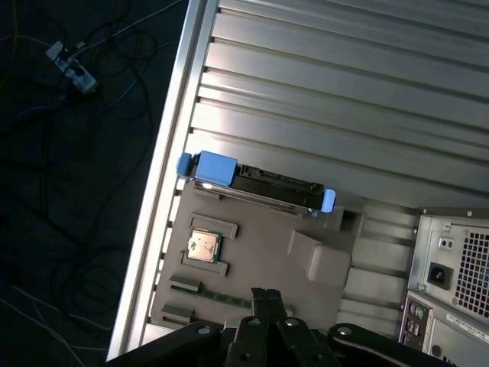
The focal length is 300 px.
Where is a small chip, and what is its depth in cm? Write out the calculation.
Position in the image: (204, 242)
Opposite edges: (188, 242), (218, 248)
Size in pixels = √((218 − 188)² + (248 − 242)²) = 31 px
Physical size ≈ 3.6 cm
Distance = focal length × physical size ÷ size in pixels = 300 × 3.6 ÷ 31 = 34.8 cm
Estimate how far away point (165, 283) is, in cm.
36.1
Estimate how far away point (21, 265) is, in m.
1.189
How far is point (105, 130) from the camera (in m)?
1.198
